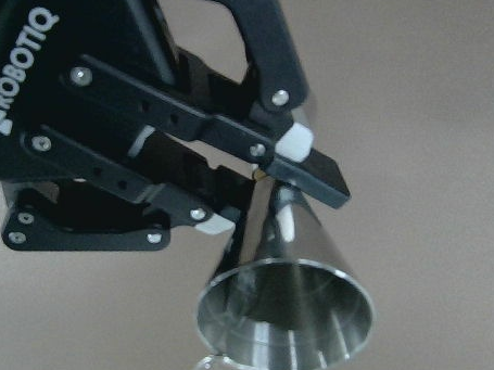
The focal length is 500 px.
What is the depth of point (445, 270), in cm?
36.2
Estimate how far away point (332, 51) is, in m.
0.332
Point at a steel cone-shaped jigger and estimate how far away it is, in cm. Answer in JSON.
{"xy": [282, 307], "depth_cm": 15.8}
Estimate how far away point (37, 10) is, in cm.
12.4
